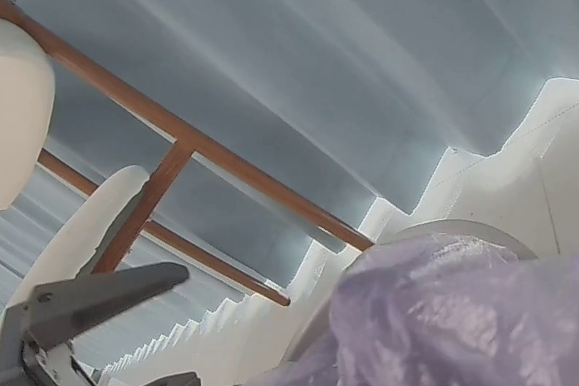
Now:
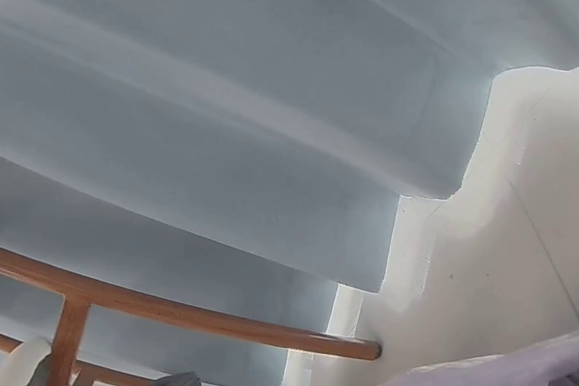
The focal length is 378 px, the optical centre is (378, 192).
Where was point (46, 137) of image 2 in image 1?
[200, 13]
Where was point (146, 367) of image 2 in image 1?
[187, 230]
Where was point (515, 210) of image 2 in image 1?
[534, 178]
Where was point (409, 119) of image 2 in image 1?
[479, 88]
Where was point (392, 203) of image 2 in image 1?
[440, 150]
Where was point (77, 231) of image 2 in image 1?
[179, 97]
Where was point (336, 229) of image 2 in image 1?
[393, 156]
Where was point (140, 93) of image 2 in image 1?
[283, 4]
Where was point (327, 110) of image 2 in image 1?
[428, 63]
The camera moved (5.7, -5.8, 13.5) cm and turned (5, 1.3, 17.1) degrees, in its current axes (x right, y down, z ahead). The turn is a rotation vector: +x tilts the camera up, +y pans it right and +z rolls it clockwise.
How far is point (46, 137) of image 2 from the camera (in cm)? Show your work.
Match in image 1: (200, 13)
Lens distortion: too large to triangulate
Estimated depth ≈ 32.6 cm
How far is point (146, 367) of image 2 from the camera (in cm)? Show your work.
Match in image 1: (187, 230)
Lens distortion: too large to triangulate
Estimated depth ≈ 58.7 cm
